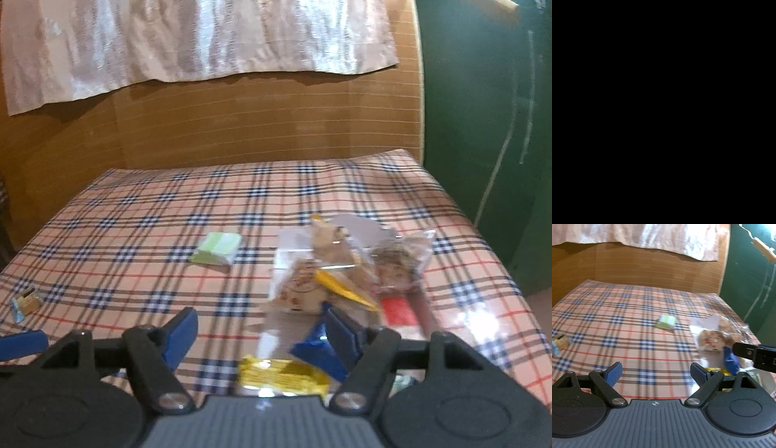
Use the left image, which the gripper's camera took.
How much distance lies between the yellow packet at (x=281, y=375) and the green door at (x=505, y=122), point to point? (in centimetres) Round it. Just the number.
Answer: 71
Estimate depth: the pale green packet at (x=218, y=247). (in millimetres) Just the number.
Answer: 416
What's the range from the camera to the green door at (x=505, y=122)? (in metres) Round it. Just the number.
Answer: 0.53
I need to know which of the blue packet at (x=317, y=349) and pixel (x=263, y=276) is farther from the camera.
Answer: pixel (x=263, y=276)
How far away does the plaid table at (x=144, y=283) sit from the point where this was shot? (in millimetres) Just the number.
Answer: 387
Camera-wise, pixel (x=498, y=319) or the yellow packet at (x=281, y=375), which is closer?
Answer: yellow packet at (x=281, y=375)
